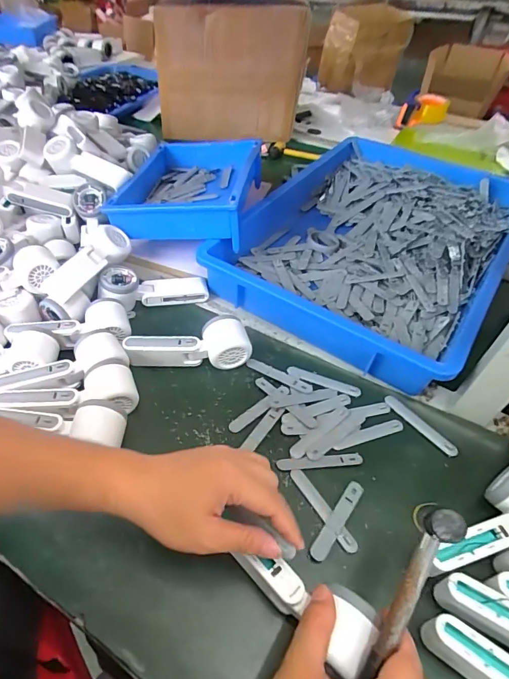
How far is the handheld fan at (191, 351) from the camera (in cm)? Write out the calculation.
Edges: (130, 364), (248, 337)
Real size ~ 16.5 cm
Size in the image = sqrt((248 - 130)**2 + (364 - 337)**2) = 121 px
Focal length ~ 400 px
Distance from the camera = focal length * real size / size in the image = 400 * 16.5 / 121 = 54.5 cm
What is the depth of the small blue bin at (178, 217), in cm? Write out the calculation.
Edges: (103, 203), (245, 203)
Real size ~ 25.8 cm
Size in the image = 245 - 103 = 142 px
Distance from the camera = focal length * real size / size in the image = 400 * 25.8 / 142 = 72.7 cm
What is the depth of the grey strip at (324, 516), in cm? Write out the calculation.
Edges: (291, 470), (355, 552)
Real size ~ 11.0 cm
Size in the image = sqrt((355 - 291)**2 + (552 - 470)**2) = 104 px
Distance from the camera = focal length * real size / size in the image = 400 * 11.0 / 104 = 42.3 cm
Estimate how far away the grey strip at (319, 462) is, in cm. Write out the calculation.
Edges: (275, 466), (362, 459)
Real size ~ 10.0 cm
Size in the image = sqrt((362 - 275)**2 + (466 - 459)**2) = 87 px
Distance from the camera = focal length * real size / size in the image = 400 * 10.0 / 87 = 46.0 cm
